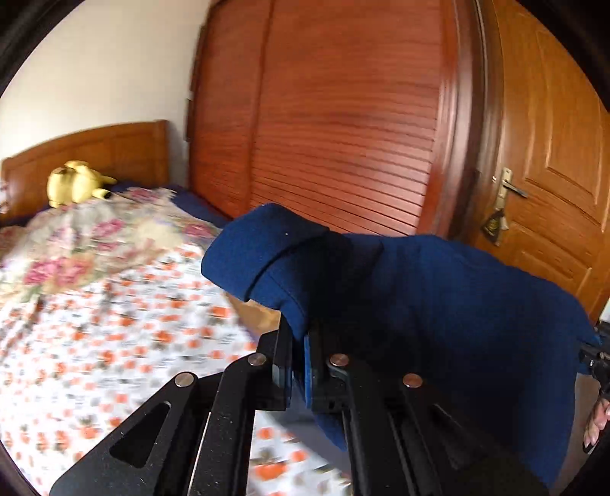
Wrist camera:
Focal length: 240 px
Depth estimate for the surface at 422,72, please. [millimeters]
Approx. 346 mm.

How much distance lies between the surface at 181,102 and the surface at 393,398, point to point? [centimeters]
Approx. 205.8 cm.

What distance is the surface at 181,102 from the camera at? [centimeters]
Approx. 138.4 cm.

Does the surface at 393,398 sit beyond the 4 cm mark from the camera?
Yes.

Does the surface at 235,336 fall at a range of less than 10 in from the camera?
No.

